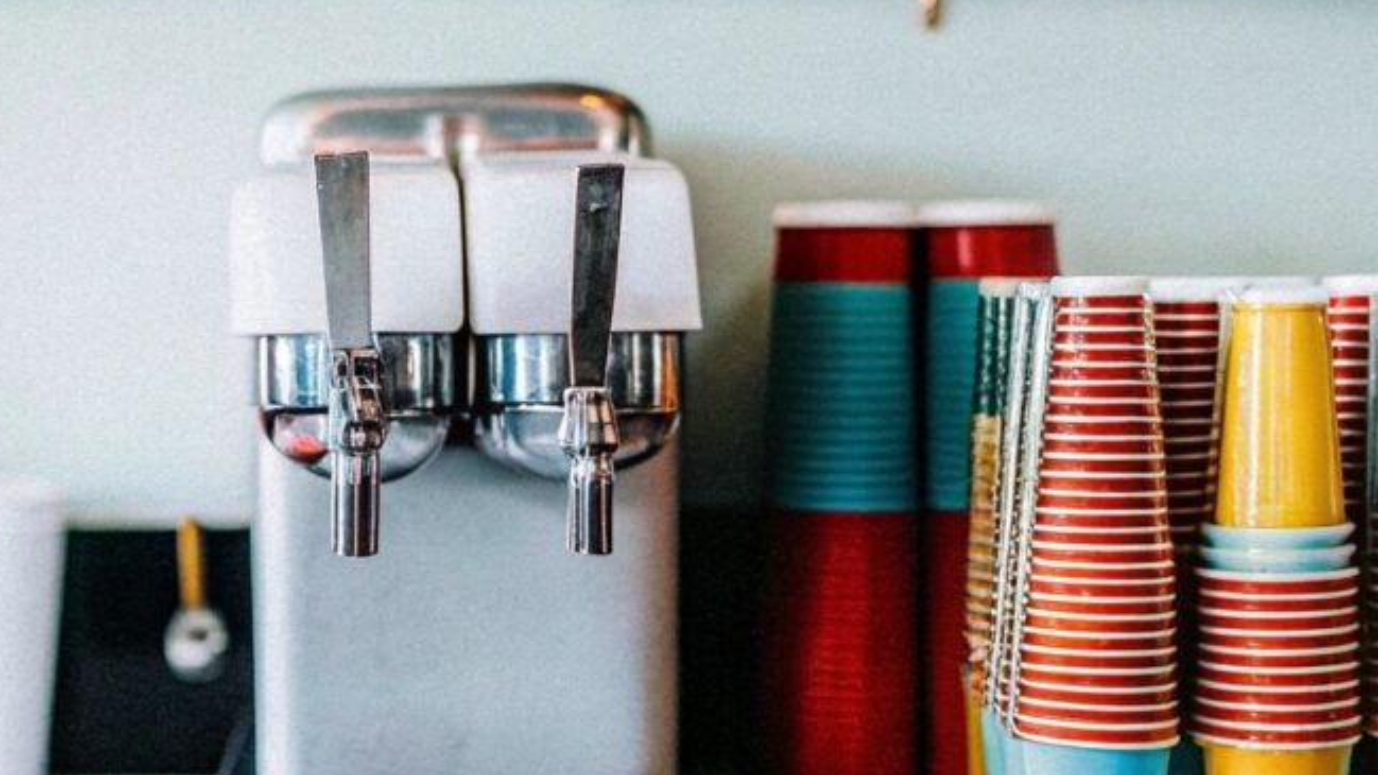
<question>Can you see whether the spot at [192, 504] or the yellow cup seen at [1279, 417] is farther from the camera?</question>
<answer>the spot at [192, 504]</answer>
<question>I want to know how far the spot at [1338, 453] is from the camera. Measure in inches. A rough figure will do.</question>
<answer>roughly 63 in</answer>
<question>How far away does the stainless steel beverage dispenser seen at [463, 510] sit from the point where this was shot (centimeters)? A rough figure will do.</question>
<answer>roughly 170 cm</answer>
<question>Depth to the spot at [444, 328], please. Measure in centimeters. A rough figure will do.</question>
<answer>roughly 163 cm</answer>
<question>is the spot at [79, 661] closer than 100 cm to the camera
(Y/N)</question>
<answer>N</answer>
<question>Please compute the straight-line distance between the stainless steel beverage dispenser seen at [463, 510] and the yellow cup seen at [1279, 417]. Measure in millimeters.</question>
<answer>roughly 428 mm</answer>
